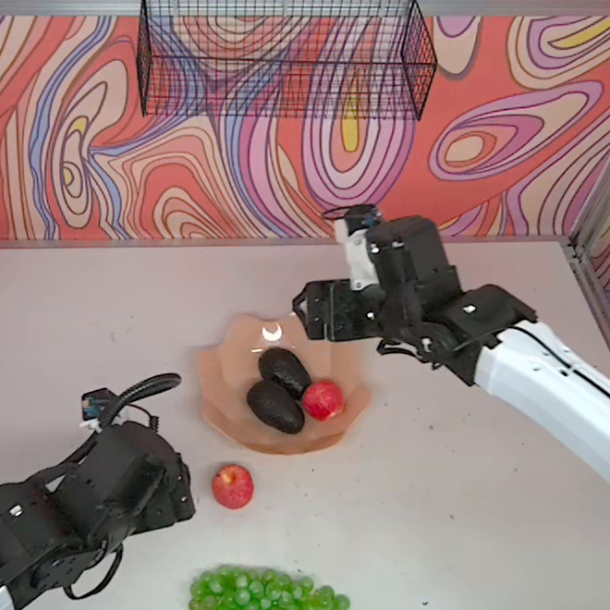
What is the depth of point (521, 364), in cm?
54.4
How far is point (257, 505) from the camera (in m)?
0.920
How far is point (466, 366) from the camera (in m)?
0.588
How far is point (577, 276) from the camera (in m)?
1.227
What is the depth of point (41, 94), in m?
1.051
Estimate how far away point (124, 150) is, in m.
1.124
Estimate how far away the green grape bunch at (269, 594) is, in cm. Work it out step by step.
Physical span ≈ 19.5 cm
Endpoints: (191, 594), (347, 594)
Apparent span = 347 − 191 = 156 px
Focal length ≈ 680 px
Depth = focal length × physical span ÷ apparent span = 680 × 19.5 ÷ 156 = 85.0 cm
